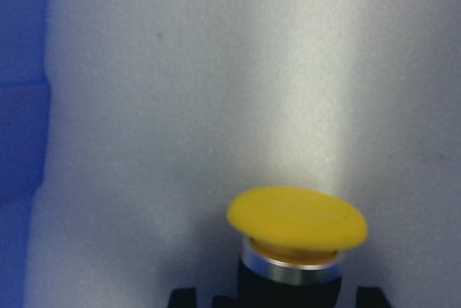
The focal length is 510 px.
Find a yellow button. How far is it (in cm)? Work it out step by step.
Location: (281, 216)
Edges: (228, 210), (366, 227)
Size in the image = sqrt((366 - 228)**2 + (227 - 210)**2) = 139 px
Physical size ~ 4.2 cm
Depth = focal length * physical size / size in the image = 510 * 4.2 / 139 = 15.4 cm
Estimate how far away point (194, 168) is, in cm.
16.4
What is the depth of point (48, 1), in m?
0.15
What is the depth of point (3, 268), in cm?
15.0
